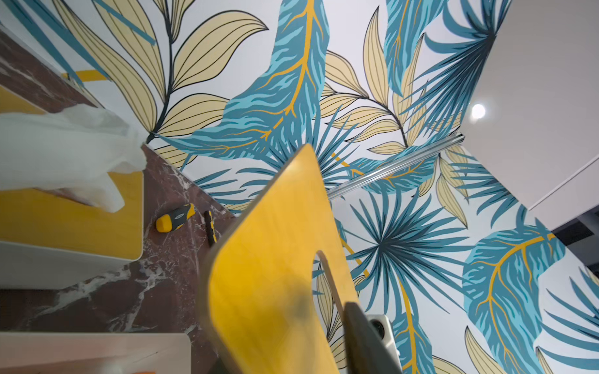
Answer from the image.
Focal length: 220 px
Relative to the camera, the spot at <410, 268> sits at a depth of 0.73 metres.
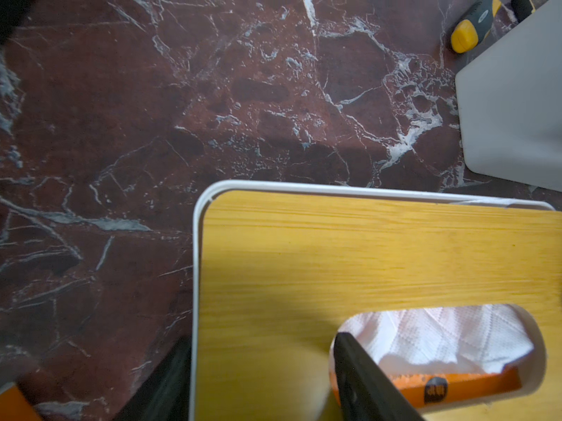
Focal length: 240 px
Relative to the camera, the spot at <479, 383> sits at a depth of 0.12 metres.
